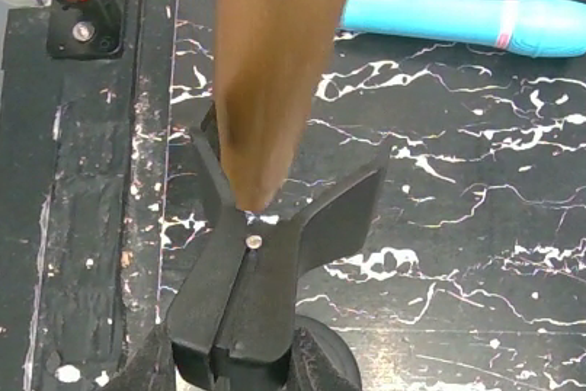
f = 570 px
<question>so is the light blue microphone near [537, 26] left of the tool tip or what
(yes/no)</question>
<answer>no</answer>
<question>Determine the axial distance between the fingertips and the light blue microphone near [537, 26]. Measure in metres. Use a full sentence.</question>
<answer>To be level with the light blue microphone near [537, 26], the gripper must still advance 0.345 metres.</answer>
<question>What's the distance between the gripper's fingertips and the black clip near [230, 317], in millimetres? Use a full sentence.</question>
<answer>Distance from the claw tips to the black clip near [230, 317] is estimated at 17 millimetres.</answer>
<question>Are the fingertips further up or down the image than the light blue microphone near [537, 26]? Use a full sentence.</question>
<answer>The fingertips are further down in the image.</answer>
